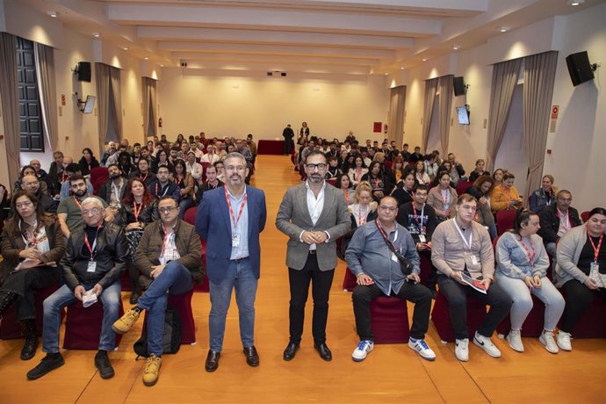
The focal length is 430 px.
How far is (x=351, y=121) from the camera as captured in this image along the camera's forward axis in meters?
21.8

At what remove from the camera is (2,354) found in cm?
354

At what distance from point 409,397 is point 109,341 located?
7.84ft

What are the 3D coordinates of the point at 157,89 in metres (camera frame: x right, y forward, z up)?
(-6.88, 20.25, 5.34)

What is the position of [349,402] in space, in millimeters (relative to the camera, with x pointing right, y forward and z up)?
(338, 3082, -1445)

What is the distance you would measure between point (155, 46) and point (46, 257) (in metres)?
12.9

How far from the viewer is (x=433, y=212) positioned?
512 centimetres

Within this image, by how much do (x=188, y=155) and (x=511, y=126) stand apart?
7645 mm

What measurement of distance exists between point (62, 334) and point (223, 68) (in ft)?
60.6

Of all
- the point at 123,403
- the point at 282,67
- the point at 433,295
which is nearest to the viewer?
the point at 123,403

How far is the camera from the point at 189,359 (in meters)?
3.53

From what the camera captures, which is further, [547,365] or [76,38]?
[76,38]

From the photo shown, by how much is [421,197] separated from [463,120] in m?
7.55

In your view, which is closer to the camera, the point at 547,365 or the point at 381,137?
the point at 547,365

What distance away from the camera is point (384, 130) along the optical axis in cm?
2195

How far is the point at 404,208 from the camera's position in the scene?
200 inches

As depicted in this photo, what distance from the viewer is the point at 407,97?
17.4 meters

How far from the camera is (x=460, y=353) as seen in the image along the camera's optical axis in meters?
3.67

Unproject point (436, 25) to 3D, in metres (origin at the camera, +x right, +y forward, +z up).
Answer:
(3.33, 10.70, 4.40)

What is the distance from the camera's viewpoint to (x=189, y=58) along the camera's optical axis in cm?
1888

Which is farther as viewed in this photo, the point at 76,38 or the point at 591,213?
the point at 76,38

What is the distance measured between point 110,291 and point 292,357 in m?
1.62

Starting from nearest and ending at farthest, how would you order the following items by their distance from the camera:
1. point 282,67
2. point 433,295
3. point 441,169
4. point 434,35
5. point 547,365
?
point 547,365 < point 433,295 < point 441,169 < point 434,35 < point 282,67
